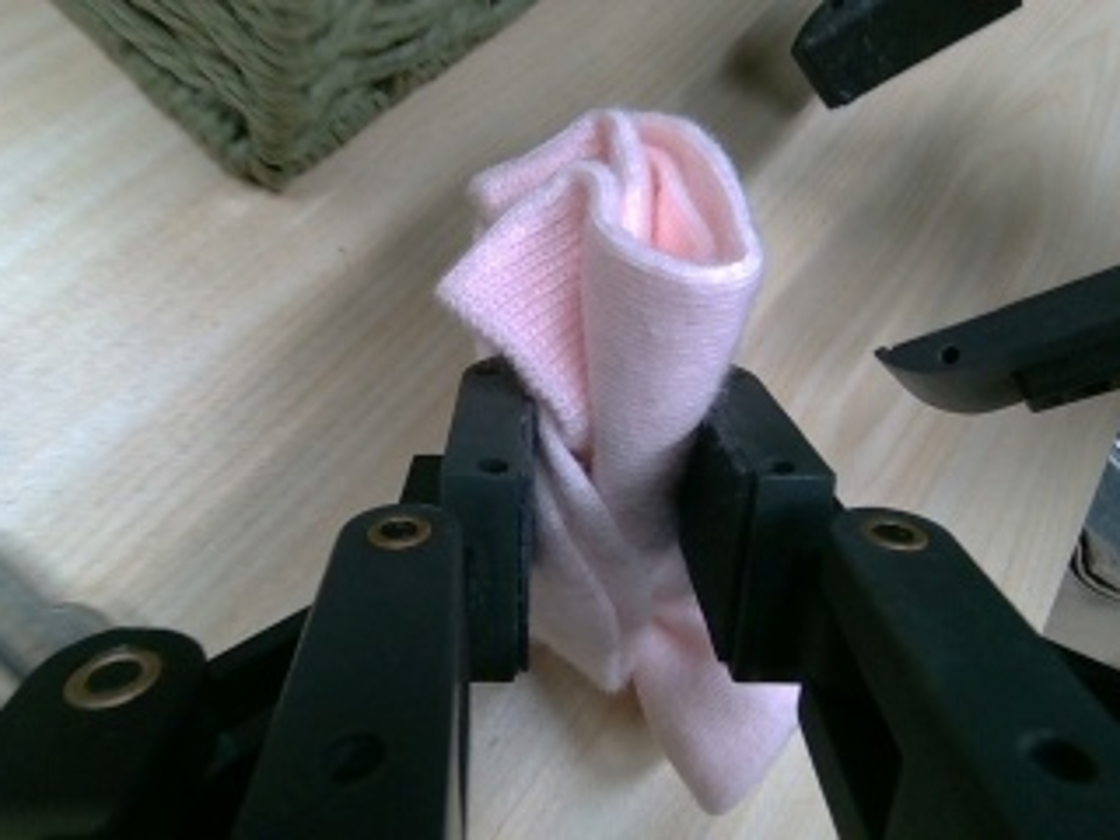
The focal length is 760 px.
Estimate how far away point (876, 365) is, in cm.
17.4
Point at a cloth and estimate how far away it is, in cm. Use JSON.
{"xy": [600, 285], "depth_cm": 8.5}
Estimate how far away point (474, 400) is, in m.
0.096
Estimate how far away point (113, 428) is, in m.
0.115
